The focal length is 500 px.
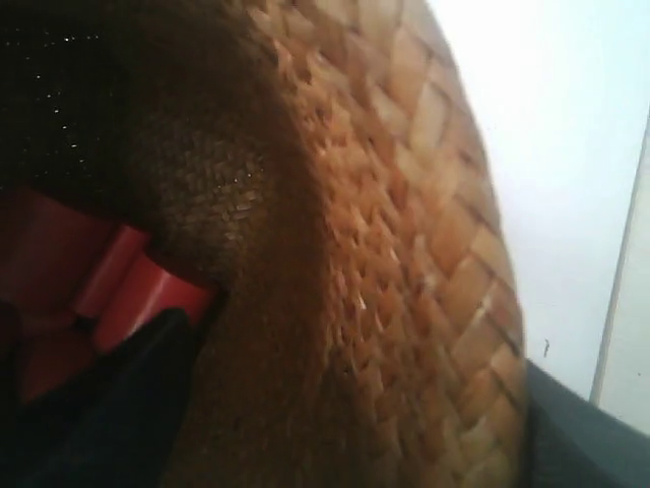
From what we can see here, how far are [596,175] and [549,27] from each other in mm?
127

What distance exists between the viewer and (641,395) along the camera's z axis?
0.410 meters

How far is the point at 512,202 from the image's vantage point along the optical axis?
39.0 cm

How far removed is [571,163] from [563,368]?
0.163 metres

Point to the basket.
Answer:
(406, 203)

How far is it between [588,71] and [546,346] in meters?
0.229

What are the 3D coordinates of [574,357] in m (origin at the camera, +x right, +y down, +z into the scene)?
(0.196, 0.106, 0.395)

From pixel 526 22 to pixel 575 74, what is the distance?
0.060m

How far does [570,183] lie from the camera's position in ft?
1.337

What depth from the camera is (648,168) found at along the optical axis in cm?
43.2

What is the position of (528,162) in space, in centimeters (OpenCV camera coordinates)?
(16.2, -4.7, 39.8)

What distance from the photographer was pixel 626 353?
1.342 feet

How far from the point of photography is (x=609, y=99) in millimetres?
426

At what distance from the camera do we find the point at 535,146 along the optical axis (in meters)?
0.401

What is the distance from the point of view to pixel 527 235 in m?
0.392
